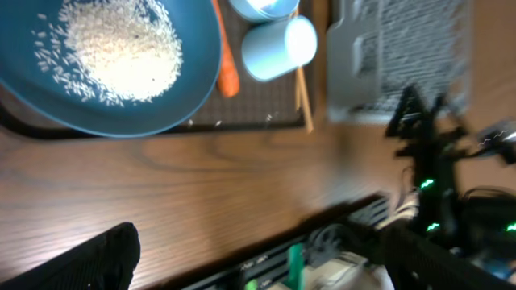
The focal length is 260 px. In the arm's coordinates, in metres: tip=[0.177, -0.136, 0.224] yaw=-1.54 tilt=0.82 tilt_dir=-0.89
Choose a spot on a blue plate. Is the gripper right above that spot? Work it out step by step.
Blue plate: at (133, 121)
Going straight down, the gripper lands at: (113, 176)
Offset right in the picture ≈ 0.014 m
Offset up in the picture ≈ 0.059 m
Picture right, in the arm's axes = (cos(yaw), sin(yaw)) = (cos(-1.54), sin(-1.54)) = (0.031, -1.000)
Picture up, in the arm's axes = (-sin(yaw), cos(yaw)) = (1.000, 0.031)
Move = offset right · picture right + offset up · picture up = 0.014 · (0.031, -1.000) + 0.059 · (1.000, 0.031) = (0.059, -0.012) m
New position = tip + move = (0.177, -0.136) + (0.059, -0.012) = (0.236, -0.148) m
Length of the move = √(0.059² + (-0.012)²) = 0.060 m
Lined up (within 0.02 m)? 0.060 ≥ 0.02, so no
